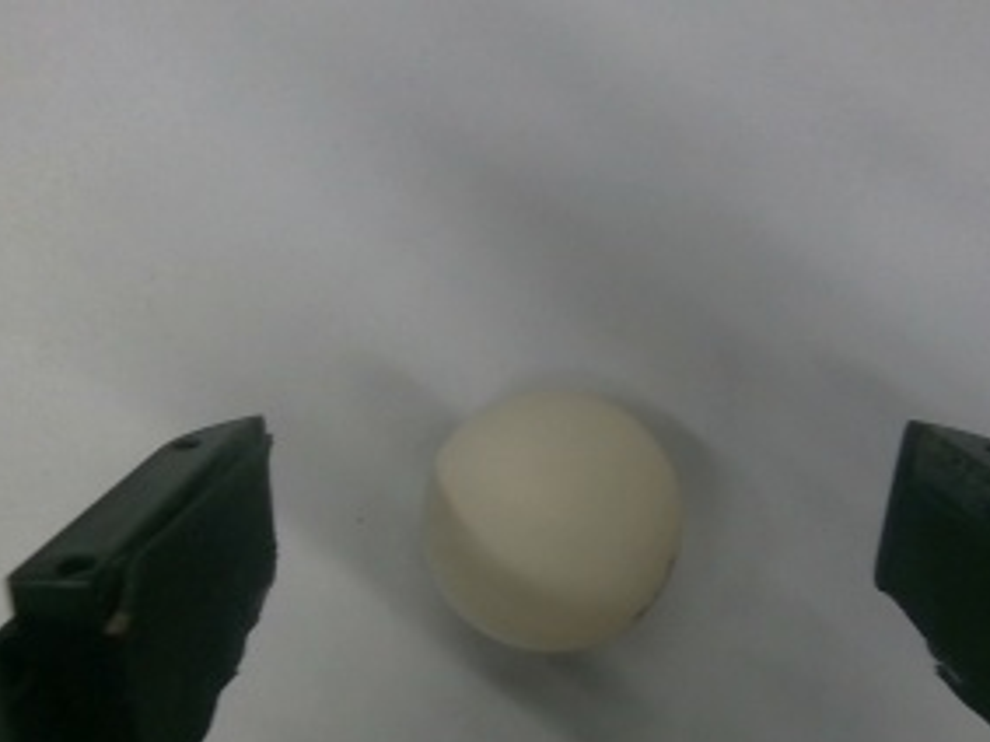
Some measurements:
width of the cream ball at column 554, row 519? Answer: The real-world width of the cream ball at column 554, row 519 is close to 3.8 cm.
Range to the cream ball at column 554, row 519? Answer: Measured from the camera, the cream ball at column 554, row 519 is 10.2 cm away.
